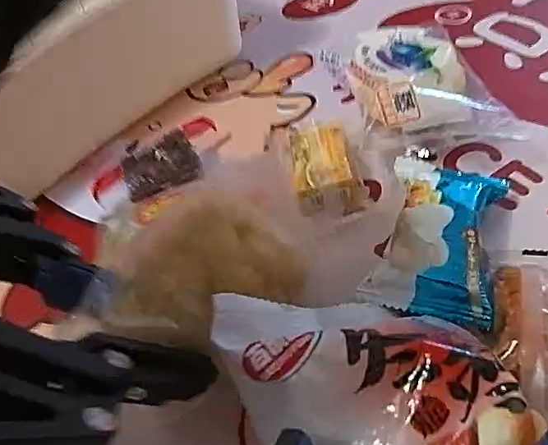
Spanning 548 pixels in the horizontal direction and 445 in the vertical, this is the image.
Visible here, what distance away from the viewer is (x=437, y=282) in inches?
6.60

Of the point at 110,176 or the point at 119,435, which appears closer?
the point at 119,435

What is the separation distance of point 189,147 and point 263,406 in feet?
0.512

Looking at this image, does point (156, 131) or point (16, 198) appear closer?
point (16, 198)

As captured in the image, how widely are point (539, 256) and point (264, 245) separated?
11.4 cm

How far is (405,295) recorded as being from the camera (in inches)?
6.77

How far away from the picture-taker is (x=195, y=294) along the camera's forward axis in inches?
6.17

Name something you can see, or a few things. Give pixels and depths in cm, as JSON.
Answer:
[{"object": "yellow packet", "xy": [324, 167], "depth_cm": 22.1}, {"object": "white-and-red snack bag", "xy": [389, 426], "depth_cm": 11.3}, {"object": "white bin", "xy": [135, 48], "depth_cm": 27.8}, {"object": "blue packet", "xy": [451, 254], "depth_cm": 17.0}]

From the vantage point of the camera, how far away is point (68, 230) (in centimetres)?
26.7

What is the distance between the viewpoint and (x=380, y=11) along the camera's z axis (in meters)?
0.344

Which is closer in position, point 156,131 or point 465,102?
point 465,102

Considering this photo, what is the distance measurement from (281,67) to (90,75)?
120 millimetres

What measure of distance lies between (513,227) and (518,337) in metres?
0.065

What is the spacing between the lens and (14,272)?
155 mm

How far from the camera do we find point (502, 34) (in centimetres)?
29.9

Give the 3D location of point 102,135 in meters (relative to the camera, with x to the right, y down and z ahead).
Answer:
(-0.109, -0.056, 0.300)

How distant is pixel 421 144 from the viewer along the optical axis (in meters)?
0.223

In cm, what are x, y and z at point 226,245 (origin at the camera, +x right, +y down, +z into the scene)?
(-1.5, 0.7, 16.1)
